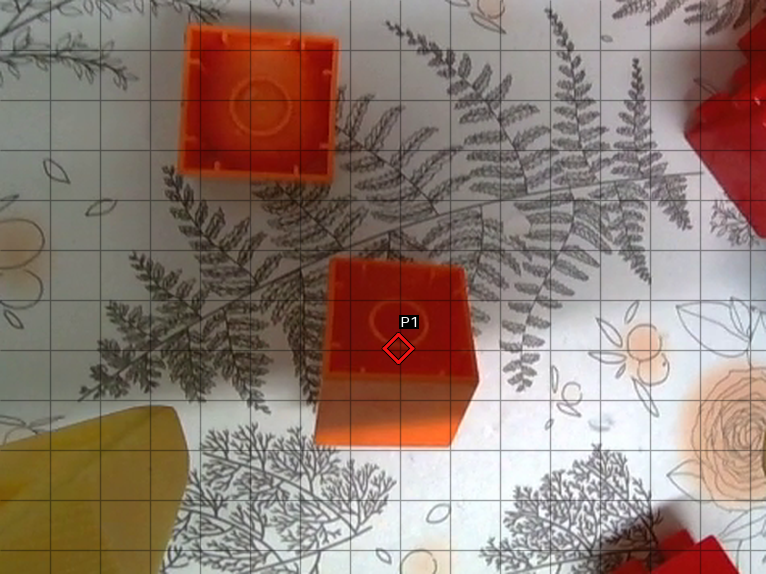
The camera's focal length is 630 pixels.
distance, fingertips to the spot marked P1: 4 cm
